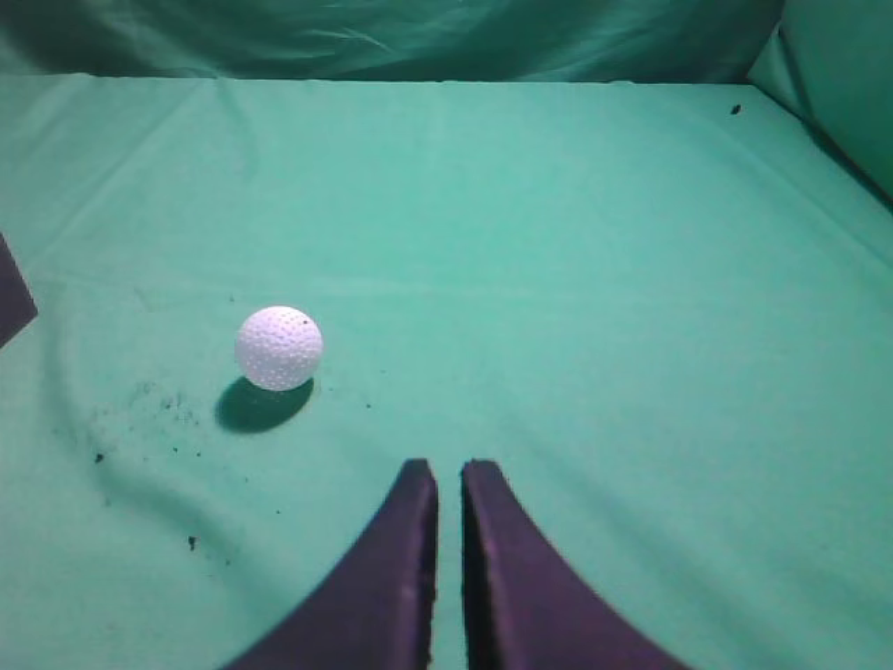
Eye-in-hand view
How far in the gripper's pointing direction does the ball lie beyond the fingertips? about 18.2 cm
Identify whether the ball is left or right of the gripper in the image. left
